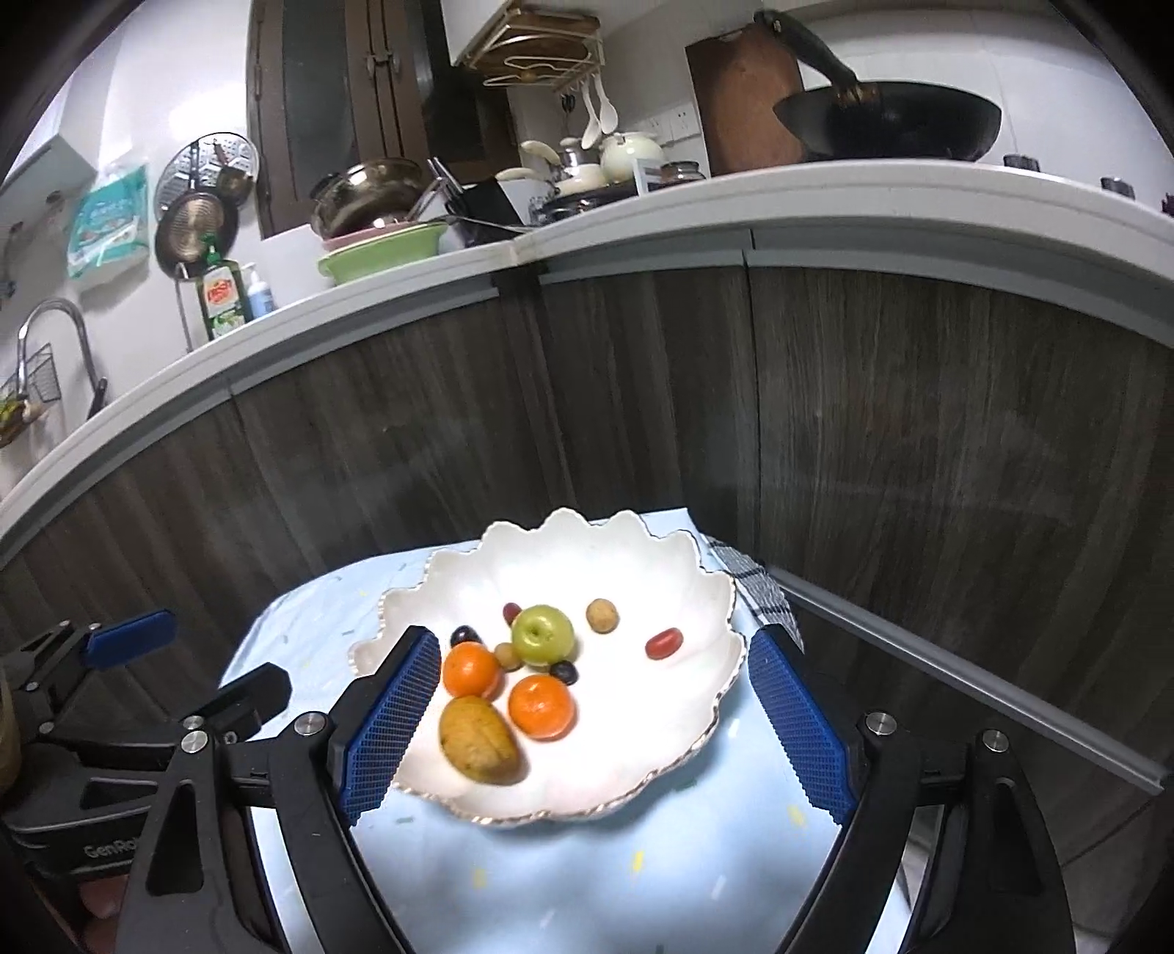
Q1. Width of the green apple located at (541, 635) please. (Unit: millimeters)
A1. Around 47 millimeters

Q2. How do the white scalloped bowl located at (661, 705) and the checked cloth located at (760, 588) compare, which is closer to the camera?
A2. The white scalloped bowl

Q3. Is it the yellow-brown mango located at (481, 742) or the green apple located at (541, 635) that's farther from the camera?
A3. The green apple

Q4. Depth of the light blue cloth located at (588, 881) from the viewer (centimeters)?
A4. Around 19.3 centimeters

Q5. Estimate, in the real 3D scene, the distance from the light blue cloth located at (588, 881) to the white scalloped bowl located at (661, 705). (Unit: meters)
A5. Around 0.133 meters

